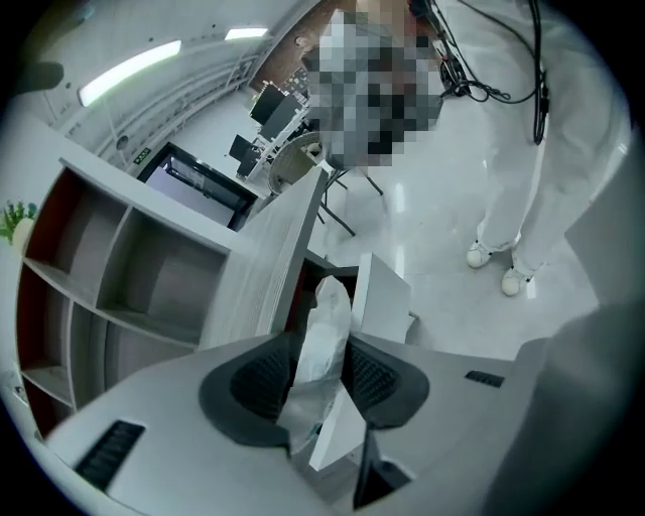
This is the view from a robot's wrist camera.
what depth is the spot at [251, 327] at
A: 122 mm
B: 175 mm
A: 122 mm
Which is closest to the camera between the spot at [298, 160] and the spot at [463, 272]?
A: the spot at [463, 272]
B: the spot at [298, 160]
A: the spot at [463, 272]
Out of the spot at [371, 359] and the spot at [243, 177], which is closer in?
A: the spot at [371, 359]
B: the spot at [243, 177]
A: the spot at [371, 359]
